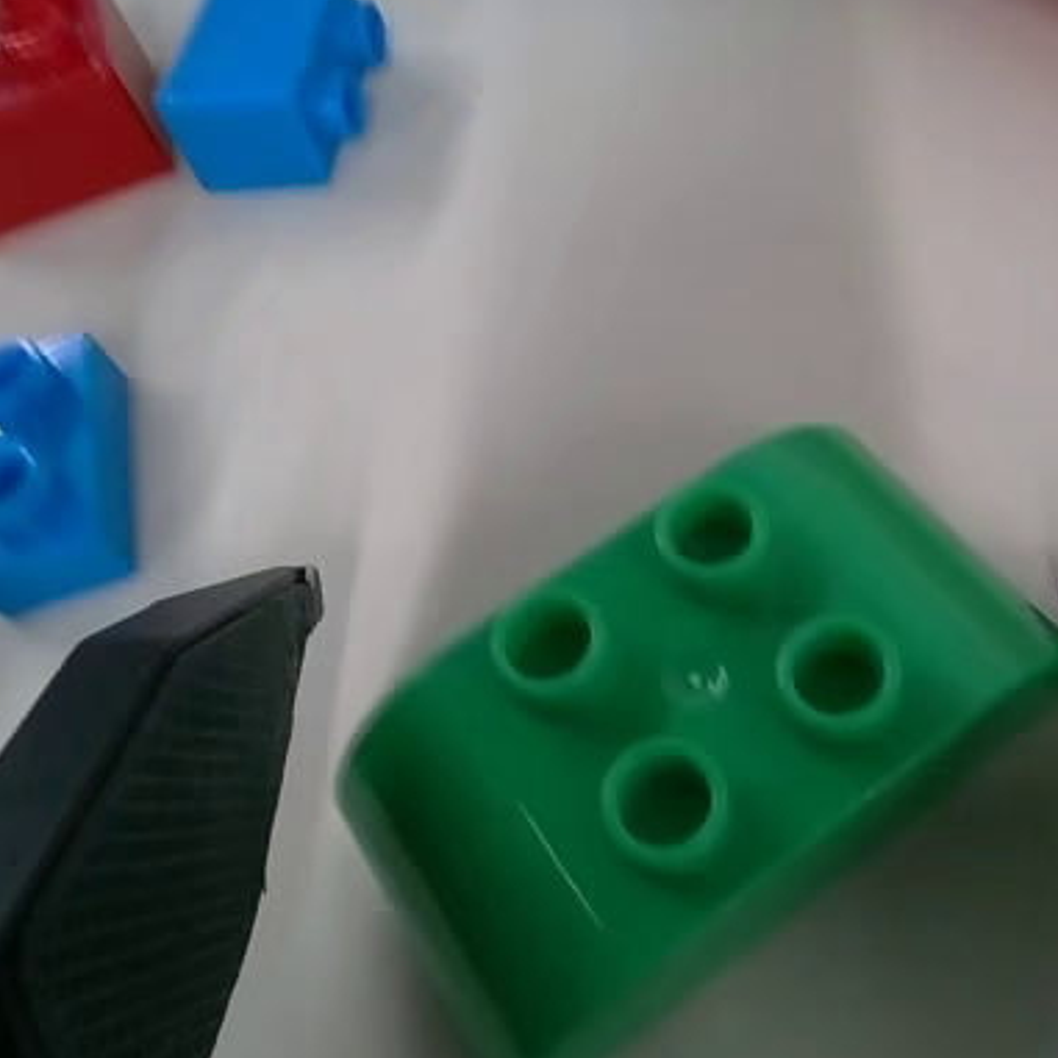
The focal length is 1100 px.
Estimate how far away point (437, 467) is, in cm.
12.8
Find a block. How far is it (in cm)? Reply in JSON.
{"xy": [626, 773], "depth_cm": 8.0}
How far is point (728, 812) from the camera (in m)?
0.078
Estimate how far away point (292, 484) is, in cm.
13.0
